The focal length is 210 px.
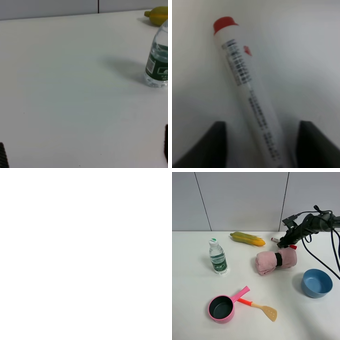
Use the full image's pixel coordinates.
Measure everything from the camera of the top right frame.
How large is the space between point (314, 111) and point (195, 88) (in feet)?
0.23

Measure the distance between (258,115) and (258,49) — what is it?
41 mm

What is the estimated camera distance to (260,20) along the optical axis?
130mm

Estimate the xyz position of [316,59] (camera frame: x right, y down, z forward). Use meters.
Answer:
(0.036, -0.015, 0.128)

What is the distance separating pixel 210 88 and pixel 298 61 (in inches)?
2.16

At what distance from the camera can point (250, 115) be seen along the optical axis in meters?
0.12

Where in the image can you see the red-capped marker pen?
[239,77]

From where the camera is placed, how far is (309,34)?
130mm

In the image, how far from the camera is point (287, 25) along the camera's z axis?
0.427 feet

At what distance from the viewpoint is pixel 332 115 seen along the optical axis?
12.4cm

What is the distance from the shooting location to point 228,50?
119 mm

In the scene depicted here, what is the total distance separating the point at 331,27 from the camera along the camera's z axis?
5.15 inches

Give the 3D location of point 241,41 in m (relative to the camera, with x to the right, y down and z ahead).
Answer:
(-0.008, -0.025, 0.122)

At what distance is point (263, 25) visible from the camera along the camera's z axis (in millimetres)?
130

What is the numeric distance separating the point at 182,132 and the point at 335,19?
113mm
